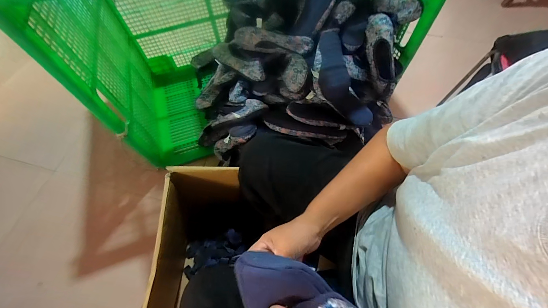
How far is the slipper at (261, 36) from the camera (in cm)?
81.8
